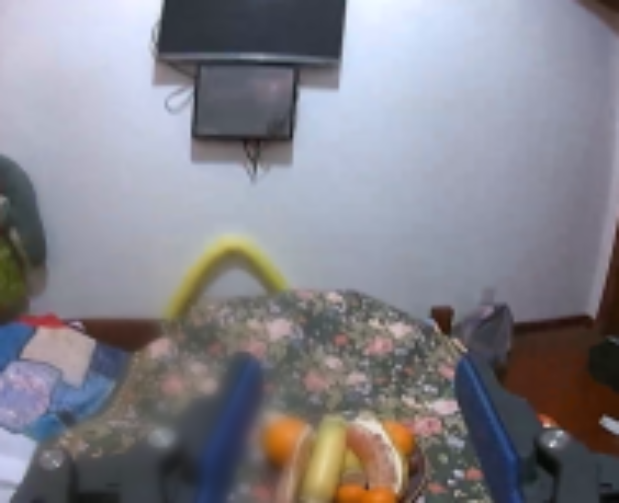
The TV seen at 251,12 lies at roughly 1.34 meters from the camera.
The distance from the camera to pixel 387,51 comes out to 1.53 meters.
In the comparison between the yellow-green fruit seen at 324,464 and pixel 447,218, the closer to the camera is the yellow-green fruit seen at 324,464.
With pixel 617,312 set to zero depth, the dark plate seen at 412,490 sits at -1.42 meters.
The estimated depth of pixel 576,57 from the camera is 1.63 meters.
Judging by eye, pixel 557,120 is 1.71 meters from the camera.
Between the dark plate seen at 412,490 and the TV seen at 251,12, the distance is 1.57 meters.
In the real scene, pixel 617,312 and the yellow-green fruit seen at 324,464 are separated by 2.26 meters, point to point.
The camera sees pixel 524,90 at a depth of 1.64 meters.
